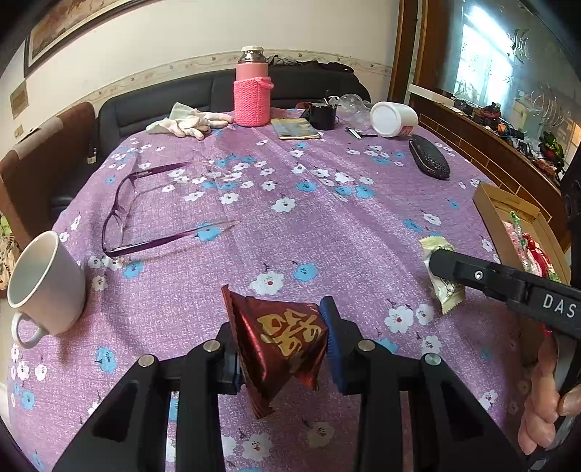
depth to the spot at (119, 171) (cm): 29.7
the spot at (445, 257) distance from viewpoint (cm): 11.9
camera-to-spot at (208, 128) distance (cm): 39.7
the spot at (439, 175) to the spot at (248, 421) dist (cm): 42.4
